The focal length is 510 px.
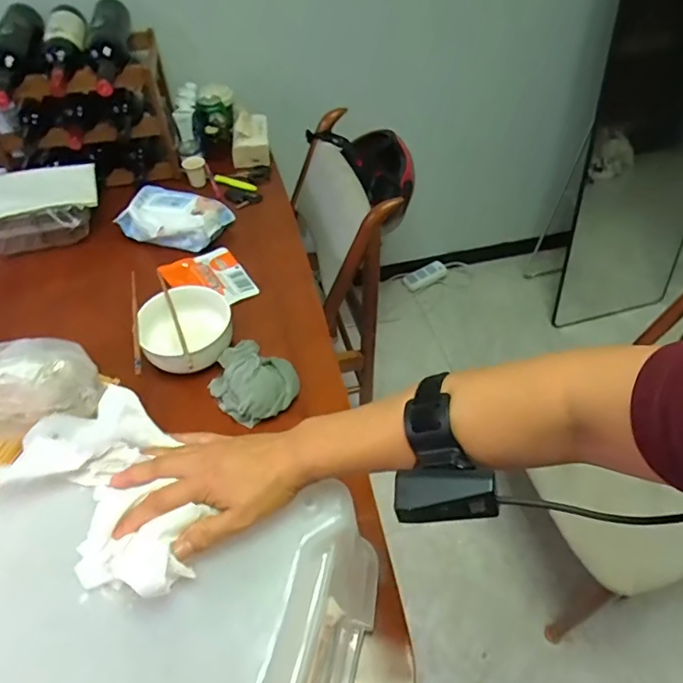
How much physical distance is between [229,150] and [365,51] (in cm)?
37.8

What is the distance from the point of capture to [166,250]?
40.42 inches

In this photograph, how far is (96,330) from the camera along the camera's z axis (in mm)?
892

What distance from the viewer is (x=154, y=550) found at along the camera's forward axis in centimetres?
39.6

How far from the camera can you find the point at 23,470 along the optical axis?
442 mm

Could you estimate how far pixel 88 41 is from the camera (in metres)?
1.023

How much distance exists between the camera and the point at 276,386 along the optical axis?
0.751 m

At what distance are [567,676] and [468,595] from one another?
256mm

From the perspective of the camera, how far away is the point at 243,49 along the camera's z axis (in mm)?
1347

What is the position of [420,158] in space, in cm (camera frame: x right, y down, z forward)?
(23.5, -54.8, 150.7)

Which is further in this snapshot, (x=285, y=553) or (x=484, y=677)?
(x=484, y=677)

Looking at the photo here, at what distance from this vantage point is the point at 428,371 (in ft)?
6.420

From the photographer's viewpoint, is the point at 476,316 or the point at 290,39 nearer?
the point at 290,39

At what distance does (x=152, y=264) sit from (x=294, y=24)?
667 millimetres

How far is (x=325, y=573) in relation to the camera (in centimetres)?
45.3

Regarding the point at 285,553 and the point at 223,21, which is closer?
the point at 285,553

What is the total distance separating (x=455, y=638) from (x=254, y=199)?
3.604 ft

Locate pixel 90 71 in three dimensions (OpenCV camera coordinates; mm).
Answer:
(-513, -553, 1024)

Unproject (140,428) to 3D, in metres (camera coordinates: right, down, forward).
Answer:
(-0.187, 0.080, 0.480)

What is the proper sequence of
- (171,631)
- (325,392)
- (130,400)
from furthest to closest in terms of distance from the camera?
(325,392) → (130,400) → (171,631)

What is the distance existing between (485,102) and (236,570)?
112.8cm

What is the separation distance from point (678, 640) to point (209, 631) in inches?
48.50

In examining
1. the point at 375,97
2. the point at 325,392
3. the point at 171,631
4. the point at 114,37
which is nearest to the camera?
the point at 171,631
